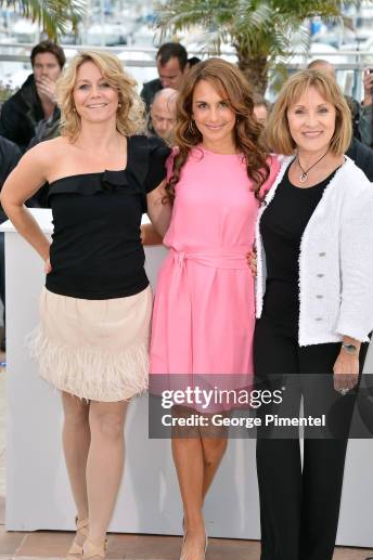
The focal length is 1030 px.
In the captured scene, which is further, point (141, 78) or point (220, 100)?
point (141, 78)

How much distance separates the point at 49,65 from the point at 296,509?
5016 mm

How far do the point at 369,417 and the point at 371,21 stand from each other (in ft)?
93.1

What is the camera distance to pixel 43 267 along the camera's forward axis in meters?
3.71

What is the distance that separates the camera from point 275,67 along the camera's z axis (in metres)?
9.99

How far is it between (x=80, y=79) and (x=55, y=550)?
1.71 m

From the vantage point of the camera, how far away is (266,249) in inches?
129

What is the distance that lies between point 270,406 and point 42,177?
1.05m

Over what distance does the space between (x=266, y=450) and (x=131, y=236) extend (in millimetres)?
819

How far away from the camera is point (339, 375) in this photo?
318 cm

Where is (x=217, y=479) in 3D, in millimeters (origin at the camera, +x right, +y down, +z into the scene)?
(115, 745, 3849)

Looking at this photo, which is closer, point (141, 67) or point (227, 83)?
point (227, 83)

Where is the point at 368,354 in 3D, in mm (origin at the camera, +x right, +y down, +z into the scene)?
(637, 262, 3615)

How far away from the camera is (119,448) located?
3433 millimetres

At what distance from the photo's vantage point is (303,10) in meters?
10.3

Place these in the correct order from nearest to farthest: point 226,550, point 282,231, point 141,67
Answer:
point 282,231
point 226,550
point 141,67

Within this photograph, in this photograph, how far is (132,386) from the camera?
3.34m

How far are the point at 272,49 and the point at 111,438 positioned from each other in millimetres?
7215

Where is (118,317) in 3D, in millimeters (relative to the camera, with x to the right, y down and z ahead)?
(-217, 121, 3304)

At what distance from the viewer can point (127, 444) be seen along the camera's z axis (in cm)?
385

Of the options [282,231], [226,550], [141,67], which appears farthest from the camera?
[141,67]

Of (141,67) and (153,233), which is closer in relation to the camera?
(153,233)

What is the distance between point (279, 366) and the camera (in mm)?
3249
